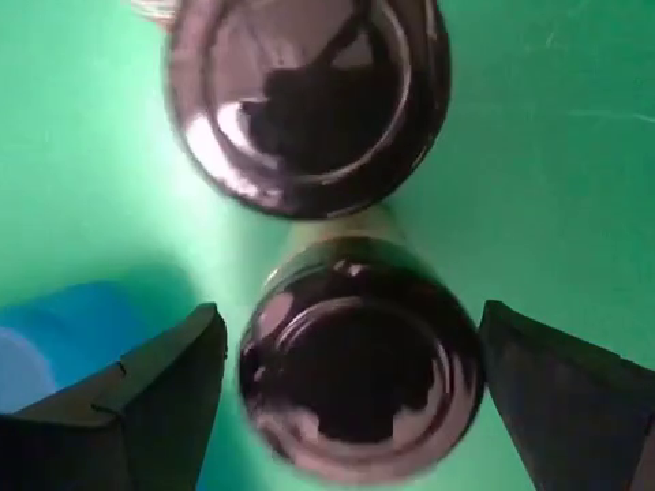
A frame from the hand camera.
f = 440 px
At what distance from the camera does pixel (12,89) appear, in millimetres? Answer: 164
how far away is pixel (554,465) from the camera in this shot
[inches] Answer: 3.1
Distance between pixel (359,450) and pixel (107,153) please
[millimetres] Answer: 147
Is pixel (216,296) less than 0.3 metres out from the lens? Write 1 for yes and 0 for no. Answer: 1
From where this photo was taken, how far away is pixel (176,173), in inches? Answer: 6.8
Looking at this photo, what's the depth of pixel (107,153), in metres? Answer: 0.170
